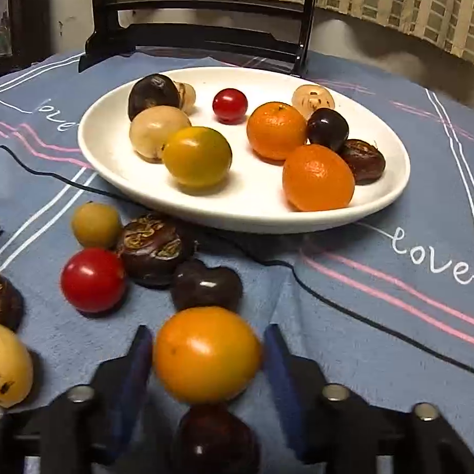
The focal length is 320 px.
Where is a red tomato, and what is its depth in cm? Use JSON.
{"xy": [92, 280], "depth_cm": 13.3}
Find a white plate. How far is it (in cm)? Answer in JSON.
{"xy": [243, 201], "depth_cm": 19.3}
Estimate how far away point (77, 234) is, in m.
0.164
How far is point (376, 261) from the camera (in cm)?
17.0
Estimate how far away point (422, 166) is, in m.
0.240
